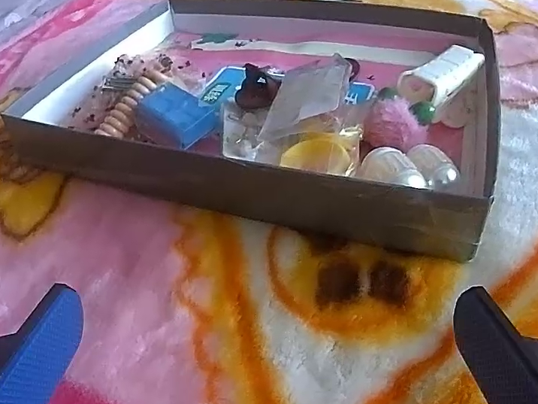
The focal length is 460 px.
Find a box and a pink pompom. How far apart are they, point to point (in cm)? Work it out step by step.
Box: pixel (412, 220), depth ~ 19.5 cm
Pink pompom: pixel (391, 126), depth ~ 24.1 cm
Difference across the image ~ 4.5 cm
Depth difference = 24.1 - 19.5 = 4.6 cm
Straight-line distance = sqrt(difference across the image**2 + depth difference**2) = sqrt(4.5**2 + 4.6**2) = 6.4 cm
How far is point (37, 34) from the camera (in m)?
0.522
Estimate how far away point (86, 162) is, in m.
0.262
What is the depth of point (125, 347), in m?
0.188
